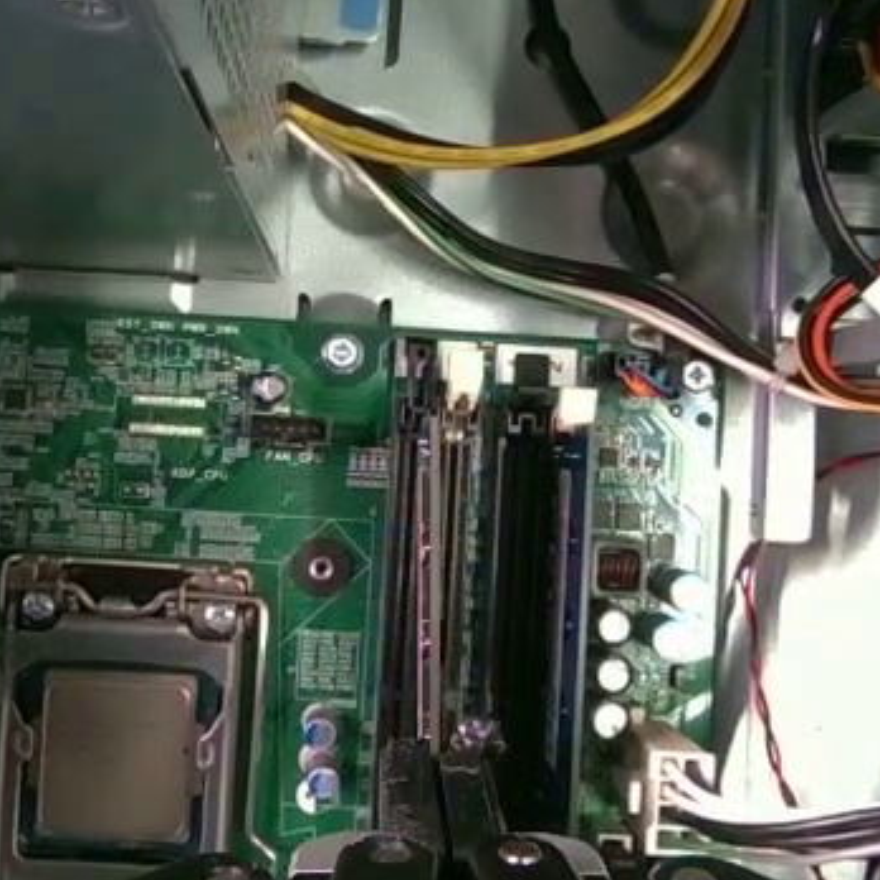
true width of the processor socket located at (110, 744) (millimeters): 30
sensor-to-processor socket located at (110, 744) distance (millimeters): 194
